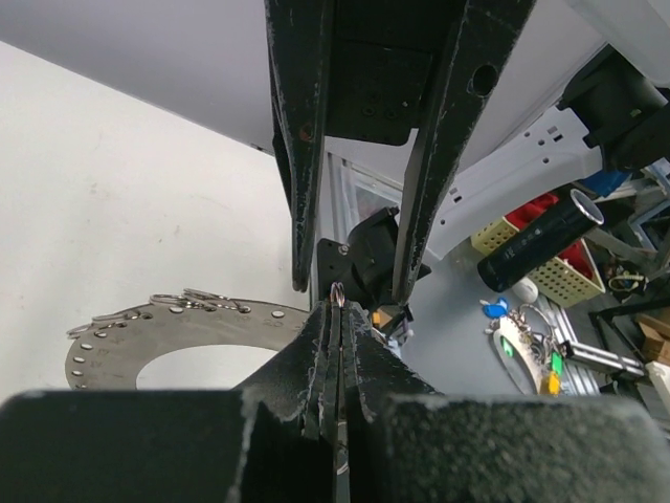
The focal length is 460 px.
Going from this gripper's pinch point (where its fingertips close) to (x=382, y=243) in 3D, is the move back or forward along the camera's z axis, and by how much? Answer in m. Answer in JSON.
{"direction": "forward", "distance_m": 0.354}

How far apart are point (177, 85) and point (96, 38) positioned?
105 mm

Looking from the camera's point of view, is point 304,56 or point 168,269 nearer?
point 304,56

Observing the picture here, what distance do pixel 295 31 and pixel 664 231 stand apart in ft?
13.488

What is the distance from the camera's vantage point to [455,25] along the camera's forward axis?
0.452ft

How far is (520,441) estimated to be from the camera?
0.031 meters

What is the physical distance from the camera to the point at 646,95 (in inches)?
14.28

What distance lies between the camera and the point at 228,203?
574mm

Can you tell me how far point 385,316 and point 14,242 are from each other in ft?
1.353

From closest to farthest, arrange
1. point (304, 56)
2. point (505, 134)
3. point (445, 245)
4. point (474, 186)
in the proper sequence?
point (304, 56), point (474, 186), point (445, 245), point (505, 134)

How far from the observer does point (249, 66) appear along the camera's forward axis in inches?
24.30

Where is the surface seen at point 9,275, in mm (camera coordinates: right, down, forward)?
(-276, 20, 388)

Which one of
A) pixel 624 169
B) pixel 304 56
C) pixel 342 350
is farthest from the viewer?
pixel 624 169

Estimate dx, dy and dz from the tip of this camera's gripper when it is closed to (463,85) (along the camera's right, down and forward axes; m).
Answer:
(0.038, -0.072, -0.007)

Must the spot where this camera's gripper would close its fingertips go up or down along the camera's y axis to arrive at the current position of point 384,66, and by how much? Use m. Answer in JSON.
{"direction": "up", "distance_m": 0.087}

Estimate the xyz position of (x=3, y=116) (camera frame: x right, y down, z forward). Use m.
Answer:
(-0.345, -0.140, 0.477)

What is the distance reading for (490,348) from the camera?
690 millimetres

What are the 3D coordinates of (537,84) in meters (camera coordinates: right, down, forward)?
(0.320, -0.263, 0.708)

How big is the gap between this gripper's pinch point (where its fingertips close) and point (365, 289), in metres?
0.364

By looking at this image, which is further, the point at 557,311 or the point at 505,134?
the point at 557,311

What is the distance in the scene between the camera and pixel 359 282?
51.8 centimetres

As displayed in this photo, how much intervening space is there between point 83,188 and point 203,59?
242 millimetres

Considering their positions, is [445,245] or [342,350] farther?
[445,245]

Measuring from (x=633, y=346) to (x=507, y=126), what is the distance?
288.1 cm

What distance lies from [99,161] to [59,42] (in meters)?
0.186

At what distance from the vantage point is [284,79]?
143mm

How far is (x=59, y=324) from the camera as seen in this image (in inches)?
15.14
